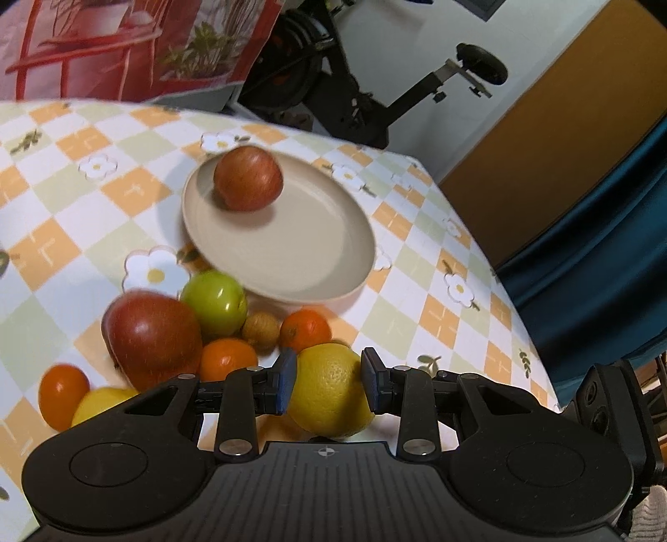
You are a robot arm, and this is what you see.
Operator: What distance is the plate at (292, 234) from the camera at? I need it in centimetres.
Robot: 30.4 centimetres from the camera.
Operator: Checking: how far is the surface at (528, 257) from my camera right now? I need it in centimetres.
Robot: About 80.2 centimetres from the camera.
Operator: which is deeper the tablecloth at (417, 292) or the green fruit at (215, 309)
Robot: The tablecloth is further away.
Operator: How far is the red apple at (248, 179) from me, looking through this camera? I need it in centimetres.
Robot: I'd say 25.1 centimetres.
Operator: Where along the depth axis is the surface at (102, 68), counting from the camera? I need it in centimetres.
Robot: Looks like 49.4 centimetres.
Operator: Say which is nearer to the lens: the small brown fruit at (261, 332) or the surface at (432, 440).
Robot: Closer: the surface at (432, 440)
